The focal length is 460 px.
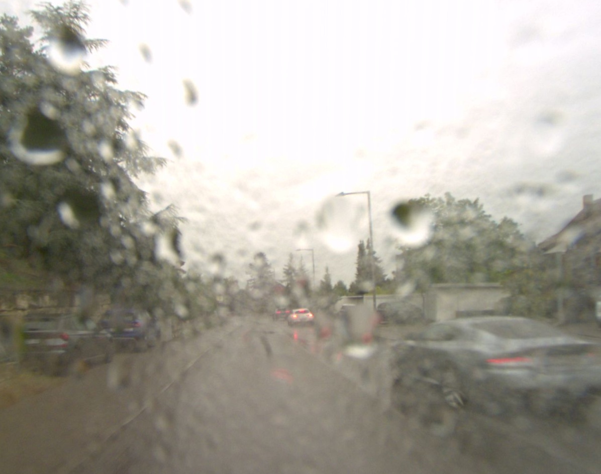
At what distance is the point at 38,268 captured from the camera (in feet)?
59.3

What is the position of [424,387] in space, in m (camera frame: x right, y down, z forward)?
(1.98, 2.50, 7.52)

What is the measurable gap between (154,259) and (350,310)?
23812 millimetres

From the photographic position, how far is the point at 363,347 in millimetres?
17061

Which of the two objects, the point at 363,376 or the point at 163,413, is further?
the point at 363,376

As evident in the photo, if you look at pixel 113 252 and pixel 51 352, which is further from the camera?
pixel 113 252

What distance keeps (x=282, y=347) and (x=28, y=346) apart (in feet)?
34.7

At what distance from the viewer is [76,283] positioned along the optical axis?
19.7 m

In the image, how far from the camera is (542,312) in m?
19.2

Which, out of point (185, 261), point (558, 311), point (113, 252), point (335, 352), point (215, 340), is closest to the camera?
point (335, 352)

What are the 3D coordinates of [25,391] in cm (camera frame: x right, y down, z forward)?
(-507, 279, 746)

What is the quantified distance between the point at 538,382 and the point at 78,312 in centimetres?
1655

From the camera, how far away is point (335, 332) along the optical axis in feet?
87.2

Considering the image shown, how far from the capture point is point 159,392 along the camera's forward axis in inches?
344

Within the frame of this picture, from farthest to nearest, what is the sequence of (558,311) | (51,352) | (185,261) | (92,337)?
1. (185,261)
2. (558,311)
3. (92,337)
4. (51,352)

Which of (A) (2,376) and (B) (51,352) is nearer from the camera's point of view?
(A) (2,376)

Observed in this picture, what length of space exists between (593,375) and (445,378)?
2.37 meters

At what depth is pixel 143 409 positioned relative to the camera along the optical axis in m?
7.08

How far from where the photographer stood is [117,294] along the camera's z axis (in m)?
21.2

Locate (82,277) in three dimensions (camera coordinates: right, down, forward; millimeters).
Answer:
(-10586, 1891, 20794)

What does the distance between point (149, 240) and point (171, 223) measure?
4.20 ft

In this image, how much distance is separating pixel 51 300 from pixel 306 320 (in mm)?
22185

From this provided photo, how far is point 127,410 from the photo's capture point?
22.9 feet
